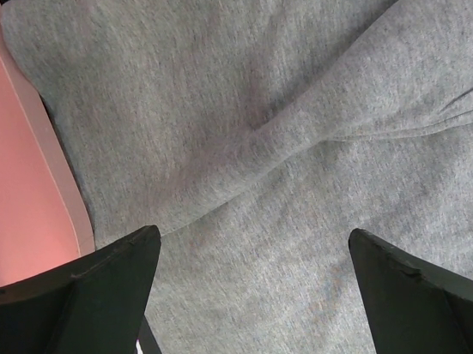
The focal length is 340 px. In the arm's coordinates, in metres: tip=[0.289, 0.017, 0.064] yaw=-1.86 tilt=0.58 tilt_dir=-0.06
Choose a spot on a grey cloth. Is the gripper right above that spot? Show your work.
Grey cloth: at (375, 146)
Spot straight below the gripper: (270, 199)
Offset right in the picture ~ 0.057 m
Offset up in the picture ~ 0.035 m
Picture right, in the arm's axes = (cos(yaw), sin(yaw)) = (cos(-1.86), sin(-1.86)) = (-0.285, -0.958)
Picture up, in the arm's axes = (-sin(yaw), cos(yaw)) = (0.958, -0.285)
Move = offset right * picture right + offset up * picture up = 0.057 * (-0.285, -0.958) + 0.035 * (0.958, -0.285) = (0.017, -0.065) m
New position = tip + move = (0.289, 0.017) + (0.017, -0.065) = (0.306, -0.048) m
Length of the move = sqrt(0.017**2 + (-0.065)**2) = 0.067 m
Lined up (within 0.02 m)? 0.067 >= 0.02, so no
